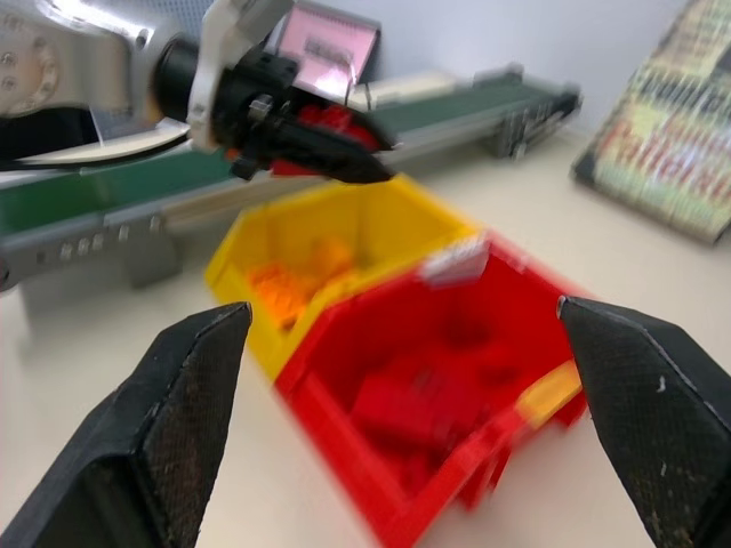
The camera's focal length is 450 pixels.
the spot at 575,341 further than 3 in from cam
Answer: yes
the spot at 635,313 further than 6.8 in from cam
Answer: no
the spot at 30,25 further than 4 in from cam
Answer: yes
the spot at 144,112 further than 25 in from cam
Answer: no
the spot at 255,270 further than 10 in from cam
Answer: yes
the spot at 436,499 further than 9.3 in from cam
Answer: no
